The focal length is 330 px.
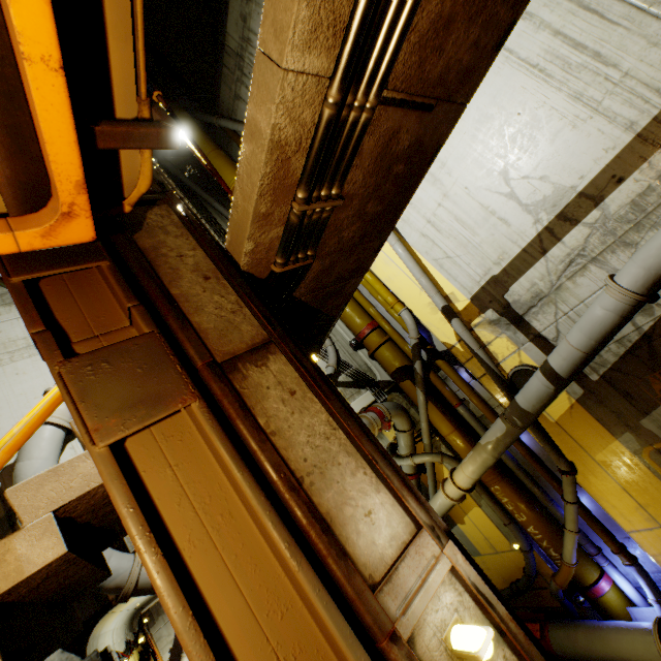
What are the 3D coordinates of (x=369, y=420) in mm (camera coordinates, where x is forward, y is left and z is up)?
(8180, -959, -2237)

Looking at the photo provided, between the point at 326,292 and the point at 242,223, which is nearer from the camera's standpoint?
the point at 242,223

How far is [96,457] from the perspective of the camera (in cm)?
137

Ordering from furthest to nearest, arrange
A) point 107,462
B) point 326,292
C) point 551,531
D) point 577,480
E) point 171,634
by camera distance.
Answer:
point 171,634, point 551,531, point 577,480, point 326,292, point 107,462

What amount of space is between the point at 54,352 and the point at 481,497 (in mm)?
10287

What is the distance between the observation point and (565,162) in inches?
213

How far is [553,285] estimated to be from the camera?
614 centimetres

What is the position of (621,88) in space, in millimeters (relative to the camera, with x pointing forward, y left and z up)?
(4707, -4141, 3449)

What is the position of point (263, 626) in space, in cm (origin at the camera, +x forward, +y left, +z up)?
(137, 28, -122)

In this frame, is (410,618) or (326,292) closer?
(410,618)

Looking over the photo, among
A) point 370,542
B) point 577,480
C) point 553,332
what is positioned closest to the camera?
point 370,542

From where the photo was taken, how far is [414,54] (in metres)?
2.02

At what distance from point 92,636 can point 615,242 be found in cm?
1033

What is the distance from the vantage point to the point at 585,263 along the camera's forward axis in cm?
569

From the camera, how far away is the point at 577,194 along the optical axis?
5445 millimetres

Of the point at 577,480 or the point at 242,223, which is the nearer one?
the point at 242,223

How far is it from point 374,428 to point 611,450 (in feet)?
15.4

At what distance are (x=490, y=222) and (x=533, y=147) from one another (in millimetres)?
1372

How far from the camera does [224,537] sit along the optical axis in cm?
150

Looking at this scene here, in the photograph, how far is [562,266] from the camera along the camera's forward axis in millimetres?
5938

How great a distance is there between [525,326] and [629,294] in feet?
7.73

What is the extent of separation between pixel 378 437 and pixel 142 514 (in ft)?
35.3

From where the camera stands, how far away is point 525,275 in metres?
6.41
